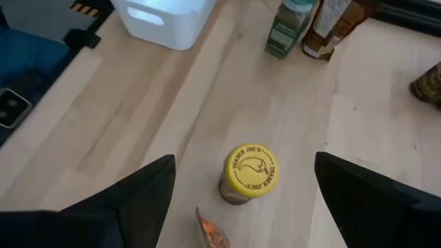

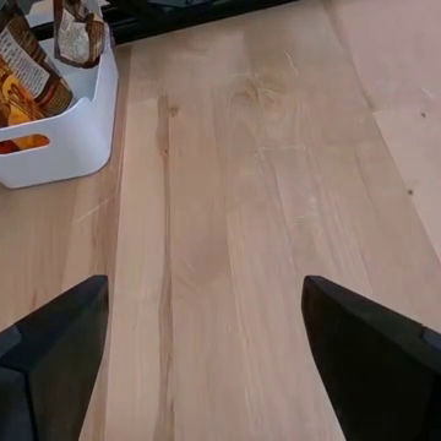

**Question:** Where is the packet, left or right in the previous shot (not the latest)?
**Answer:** right

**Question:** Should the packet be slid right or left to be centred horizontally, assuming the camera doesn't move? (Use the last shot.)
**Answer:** right

